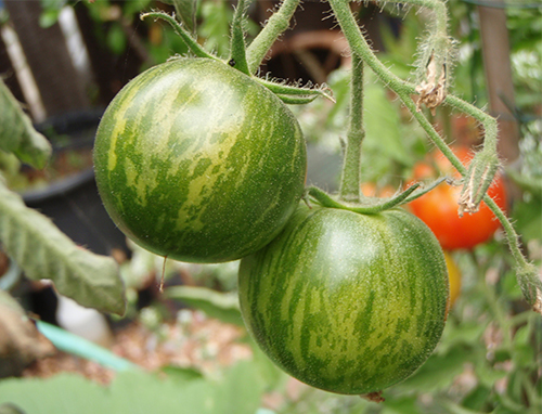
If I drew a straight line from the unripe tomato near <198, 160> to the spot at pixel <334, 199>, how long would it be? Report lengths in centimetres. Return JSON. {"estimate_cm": 4.9}
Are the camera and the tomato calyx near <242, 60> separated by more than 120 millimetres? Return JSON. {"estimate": true}
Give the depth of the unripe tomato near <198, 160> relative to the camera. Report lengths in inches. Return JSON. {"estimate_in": 8.5}
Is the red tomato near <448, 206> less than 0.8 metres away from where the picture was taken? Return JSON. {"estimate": true}
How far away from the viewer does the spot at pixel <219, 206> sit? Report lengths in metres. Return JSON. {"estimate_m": 0.219}
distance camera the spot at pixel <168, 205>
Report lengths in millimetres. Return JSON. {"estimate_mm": 218}
